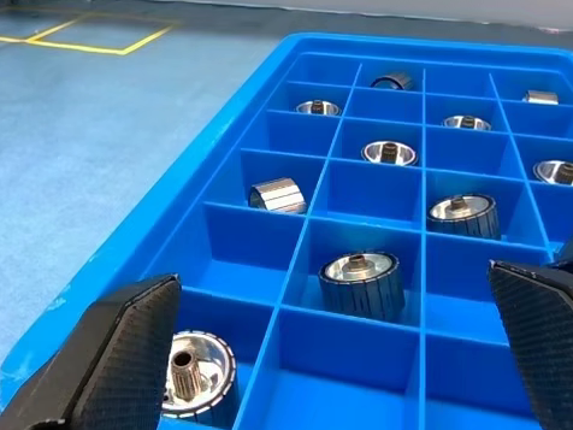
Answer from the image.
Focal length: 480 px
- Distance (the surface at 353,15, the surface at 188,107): 366mm.
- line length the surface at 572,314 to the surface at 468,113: 274mm.
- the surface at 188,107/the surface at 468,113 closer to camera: The surface at 468,113.
